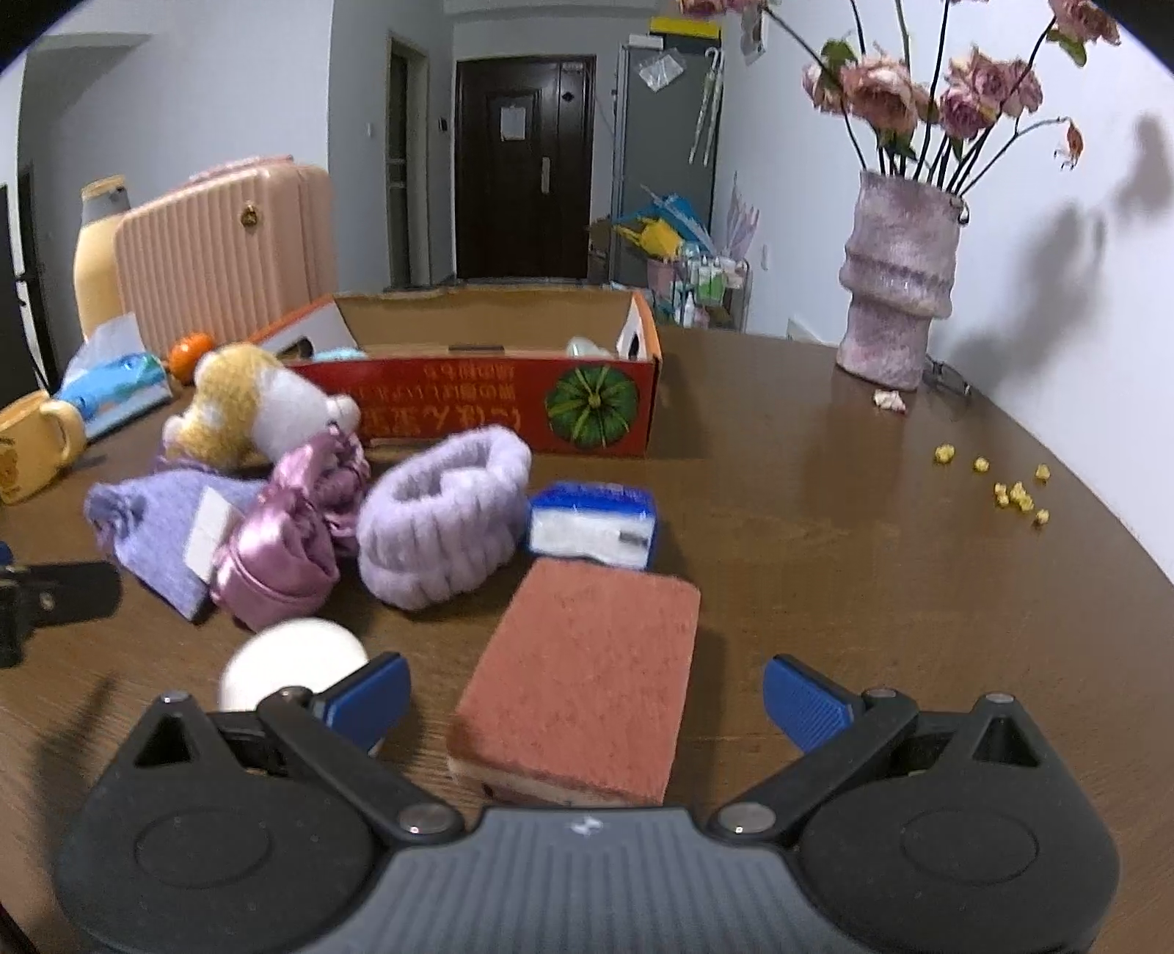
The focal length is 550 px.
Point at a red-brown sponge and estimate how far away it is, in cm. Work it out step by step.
Pixel: (588, 676)
Edge pixels: (476, 668), (685, 704)
Span in the image = √((685 - 476)² + (704 - 668)²) = 212 px
Real span ≈ 7.0 cm
Depth = focal length × real span / span in the image = 550 × 7.0 / 212 = 18.2 cm
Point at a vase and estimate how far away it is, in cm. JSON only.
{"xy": [896, 287], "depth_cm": 46.2}
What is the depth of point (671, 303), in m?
2.283
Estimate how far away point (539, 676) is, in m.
0.176
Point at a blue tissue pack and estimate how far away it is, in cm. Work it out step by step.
Pixel: (595, 525)
Edge pixels: (529, 513), (656, 532)
Span in the image = √((656 - 529)² + (532 - 513)²) = 128 px
Real span ≈ 5.2 cm
Depth = focal length × real span / span in the image = 550 × 5.2 / 128 = 22.3 cm
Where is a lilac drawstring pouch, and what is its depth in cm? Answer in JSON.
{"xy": [155, 529], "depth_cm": 22.6}
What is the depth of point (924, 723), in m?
0.078
